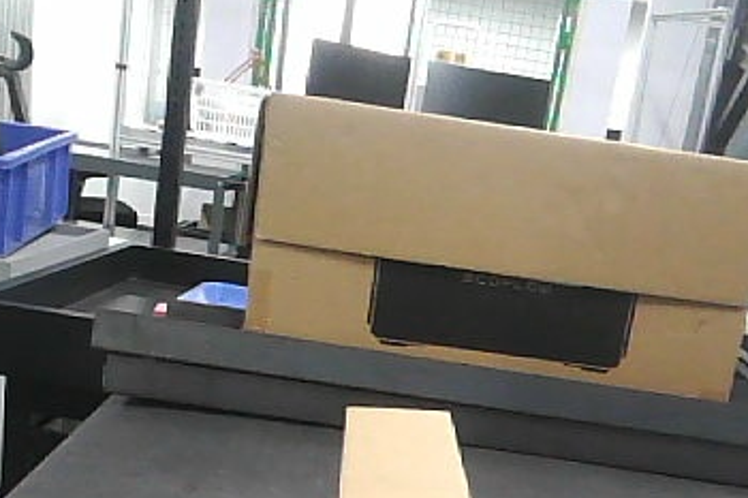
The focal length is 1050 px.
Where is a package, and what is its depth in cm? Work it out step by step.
Location: (499, 246)
Opposite edges: (488, 364), (523, 129)
Size in the image = sqrt((523 - 488)^2 + (364 - 129)^2) = 238 px
Physical size: about 21.6 cm
Depth = focal length * physical size / size in the image = 1050 * 21.6 / 238 = 95.3 cm
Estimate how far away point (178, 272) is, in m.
1.856
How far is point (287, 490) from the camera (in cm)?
82.4
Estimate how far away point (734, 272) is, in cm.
97.4
